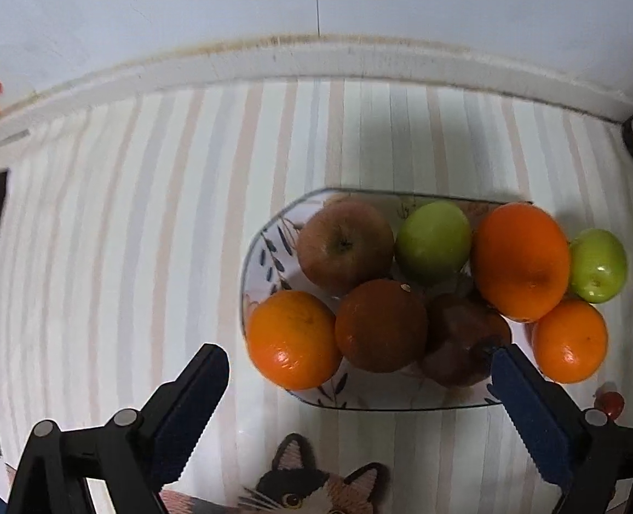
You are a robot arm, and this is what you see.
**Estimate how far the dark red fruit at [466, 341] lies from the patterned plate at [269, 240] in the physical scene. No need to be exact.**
15 centimeters.

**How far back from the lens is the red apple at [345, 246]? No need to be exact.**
20 centimeters.

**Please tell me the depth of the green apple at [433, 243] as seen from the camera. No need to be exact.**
21 centimeters.

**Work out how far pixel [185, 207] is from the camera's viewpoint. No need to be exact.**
28 centimeters.

